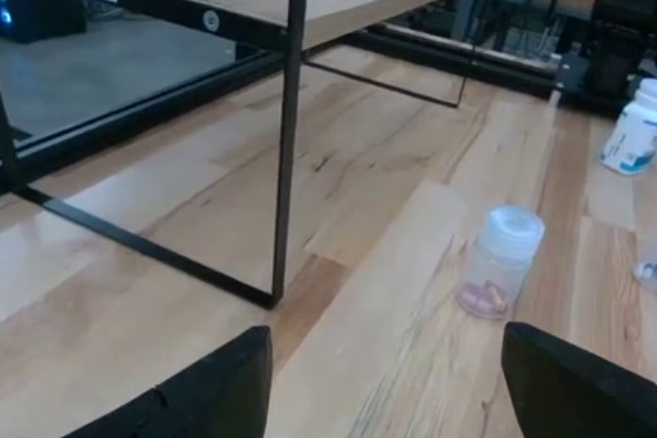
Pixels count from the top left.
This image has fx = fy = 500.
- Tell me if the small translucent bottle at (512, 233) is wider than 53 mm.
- No.
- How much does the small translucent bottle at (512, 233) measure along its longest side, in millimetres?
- 67 mm, roughly.
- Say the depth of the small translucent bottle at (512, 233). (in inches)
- Roughly 10.5 in.
